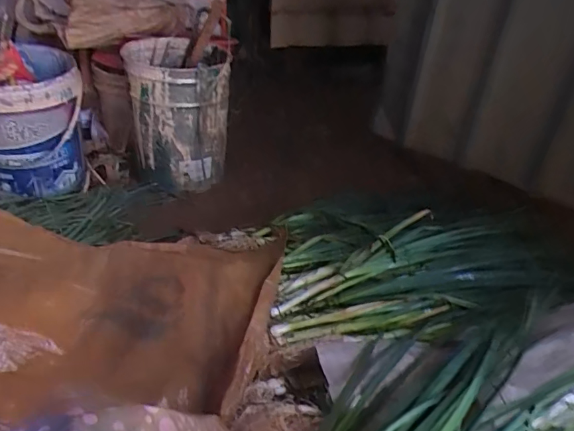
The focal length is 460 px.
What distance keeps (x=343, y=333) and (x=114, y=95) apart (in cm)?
97.4

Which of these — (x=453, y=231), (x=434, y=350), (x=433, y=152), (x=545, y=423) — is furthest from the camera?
(x=433, y=152)

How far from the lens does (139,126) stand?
1180 millimetres

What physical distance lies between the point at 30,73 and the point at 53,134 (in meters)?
0.186

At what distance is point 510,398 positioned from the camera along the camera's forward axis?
55.3 centimetres

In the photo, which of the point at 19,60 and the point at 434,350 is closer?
the point at 434,350

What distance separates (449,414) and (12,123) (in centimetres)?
99.8

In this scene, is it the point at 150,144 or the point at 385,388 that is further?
the point at 150,144

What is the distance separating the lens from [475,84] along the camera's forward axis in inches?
55.44

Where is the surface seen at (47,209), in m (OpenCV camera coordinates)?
(-0.563, -0.015, 1.081)

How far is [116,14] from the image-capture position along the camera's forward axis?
112.3cm

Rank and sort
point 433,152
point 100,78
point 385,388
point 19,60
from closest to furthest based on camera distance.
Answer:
point 385,388
point 19,60
point 100,78
point 433,152

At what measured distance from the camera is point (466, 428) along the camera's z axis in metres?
0.510

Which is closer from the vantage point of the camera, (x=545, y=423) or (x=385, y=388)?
(x=545, y=423)

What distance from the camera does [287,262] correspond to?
3.020ft

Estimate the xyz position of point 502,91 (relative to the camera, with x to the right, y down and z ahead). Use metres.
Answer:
(0.626, -0.360, 1.338)

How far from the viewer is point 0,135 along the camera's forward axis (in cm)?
101.5

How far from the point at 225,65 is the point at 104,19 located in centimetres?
30.8

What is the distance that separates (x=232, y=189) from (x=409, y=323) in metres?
0.762

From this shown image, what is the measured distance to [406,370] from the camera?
64.8cm

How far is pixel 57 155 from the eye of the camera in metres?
1.094

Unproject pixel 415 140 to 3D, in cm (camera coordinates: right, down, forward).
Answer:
(45.5, -26.7, 163.2)

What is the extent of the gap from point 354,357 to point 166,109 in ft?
2.516
